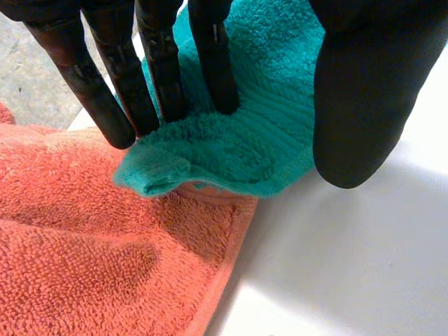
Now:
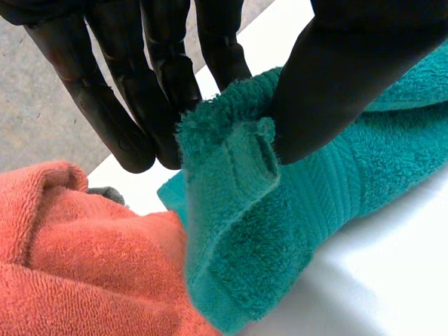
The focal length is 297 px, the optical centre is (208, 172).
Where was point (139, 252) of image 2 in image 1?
[78, 166]
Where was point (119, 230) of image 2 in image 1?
[43, 143]
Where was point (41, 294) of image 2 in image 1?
out of view
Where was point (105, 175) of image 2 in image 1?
hidden
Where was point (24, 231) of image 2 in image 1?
out of view
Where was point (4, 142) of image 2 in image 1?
out of view
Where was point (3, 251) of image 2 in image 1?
out of view
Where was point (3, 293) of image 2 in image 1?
out of view
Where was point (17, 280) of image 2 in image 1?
out of view
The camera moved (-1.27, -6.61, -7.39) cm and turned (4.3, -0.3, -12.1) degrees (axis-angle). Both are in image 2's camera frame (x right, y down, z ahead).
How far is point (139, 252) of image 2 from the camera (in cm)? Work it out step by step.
In image 1: (78, 166)
Lens distortion: small
Without the rotation = (78, 166) rotated by (-4.3, 0.3, 12.1) degrees = (82, 161)
Disparity in y = 161 - 252 = -91 px
Pixels from centre = 161 - 172 = -11 px
Depth = (focal length · move down - pixels from centre · move ahead) / disparity = (297 · (-6.61) - (-11) · (-7.39)) / (-91) = (-1963.17 - 81.29) / (-91) = -2044.46 / (-91) = 22.5 cm
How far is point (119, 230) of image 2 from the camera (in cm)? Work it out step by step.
In image 1: (43, 143)
Lens distortion: small
Without the rotation = (43, 143) rotated by (-4.3, 0.3, 12.1) degrees = (54, 132)
Disparity in y = 132 - 230 = -98 px
Pixels from centre = 132 - 172 = -40 px
Depth = (focal length · move down - pixels from centre · move ahead) / disparity = (297 · (-6.61) - (-40) · (-7.39)) / (-98) = (-1963.17 - 295.6) / (-98) = -2258.77 / (-98) = 23.0 cm
